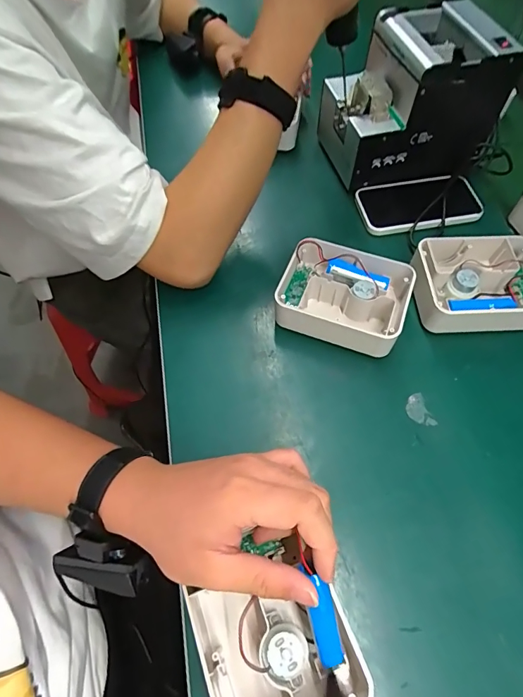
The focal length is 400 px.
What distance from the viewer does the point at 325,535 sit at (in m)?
0.236

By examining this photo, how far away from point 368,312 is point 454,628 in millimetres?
276

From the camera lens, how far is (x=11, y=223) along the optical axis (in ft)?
1.671

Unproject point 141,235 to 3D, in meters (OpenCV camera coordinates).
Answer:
(-0.112, -0.105, 0.377)

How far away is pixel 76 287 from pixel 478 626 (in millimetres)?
615

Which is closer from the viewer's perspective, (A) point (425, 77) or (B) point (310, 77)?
(A) point (425, 77)

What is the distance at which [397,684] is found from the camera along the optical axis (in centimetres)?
28.1

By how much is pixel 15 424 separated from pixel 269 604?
0.826 feet

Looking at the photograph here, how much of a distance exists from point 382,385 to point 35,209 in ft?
1.205

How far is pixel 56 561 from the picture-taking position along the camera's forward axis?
30.3cm

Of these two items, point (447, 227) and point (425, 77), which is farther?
point (447, 227)

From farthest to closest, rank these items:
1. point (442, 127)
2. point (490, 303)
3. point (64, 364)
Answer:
point (64, 364) > point (442, 127) > point (490, 303)

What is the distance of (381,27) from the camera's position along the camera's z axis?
46.6 cm

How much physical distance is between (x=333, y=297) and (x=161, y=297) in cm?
18.8

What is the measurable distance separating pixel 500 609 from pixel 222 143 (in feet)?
1.441

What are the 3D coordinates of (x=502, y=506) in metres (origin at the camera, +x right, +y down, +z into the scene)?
(0.208, 0.136, 0.341)

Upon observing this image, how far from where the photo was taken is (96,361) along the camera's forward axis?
1184 mm

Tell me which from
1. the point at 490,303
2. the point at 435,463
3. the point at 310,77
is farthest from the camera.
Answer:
the point at 310,77

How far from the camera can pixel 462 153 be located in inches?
20.14

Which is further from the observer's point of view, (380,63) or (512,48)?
(380,63)

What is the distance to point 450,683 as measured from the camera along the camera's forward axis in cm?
28.1

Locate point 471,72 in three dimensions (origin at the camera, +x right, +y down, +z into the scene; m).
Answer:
(0.223, -0.292, 0.428)

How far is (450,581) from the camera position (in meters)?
0.312
